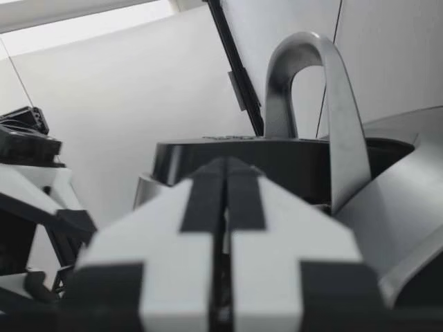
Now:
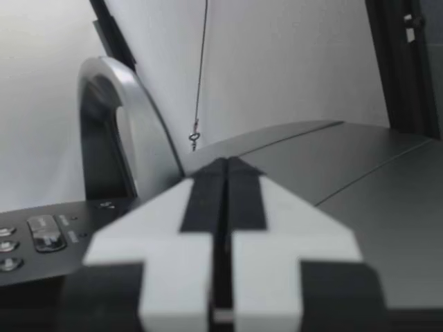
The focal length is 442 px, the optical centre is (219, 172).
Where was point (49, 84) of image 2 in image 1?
[185, 127]
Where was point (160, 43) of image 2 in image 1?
hidden
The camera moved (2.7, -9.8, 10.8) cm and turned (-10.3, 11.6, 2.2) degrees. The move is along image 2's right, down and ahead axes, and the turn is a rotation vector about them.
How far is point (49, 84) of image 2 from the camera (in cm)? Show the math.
In image 1: (185, 127)
Lens distortion: small
With the camera's turn undone = (185, 127) rotated by (10.3, -11.6, -2.2) degrees = (86, 44)
Shift in y = 44 - 84 = -40 px
Pixels from centre = 44 - 172 = -128 px
Depth = (focal length * move down - pixels from centre * move ahead) / shift = (442 * (-9.8) - (-128) * 10.8) / (-40) = (-4331.6 - (-1382.4)) / (-40) = -2949.2 / (-40) = 73.7 cm
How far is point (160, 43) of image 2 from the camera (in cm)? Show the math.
In image 1: hidden, so can't triangulate
Depth by eye ≈ 61.2 cm
